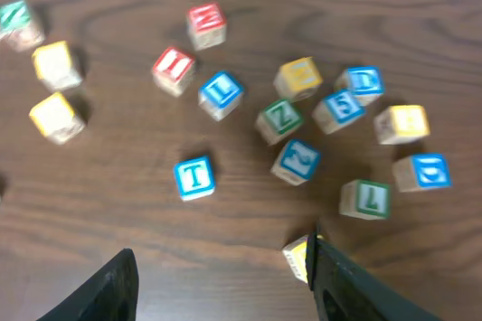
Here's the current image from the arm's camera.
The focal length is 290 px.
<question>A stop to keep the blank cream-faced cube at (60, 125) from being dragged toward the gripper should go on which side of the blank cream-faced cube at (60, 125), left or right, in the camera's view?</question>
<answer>right</answer>
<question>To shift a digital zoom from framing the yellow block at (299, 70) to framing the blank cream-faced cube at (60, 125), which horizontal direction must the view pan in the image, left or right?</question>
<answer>left</answer>
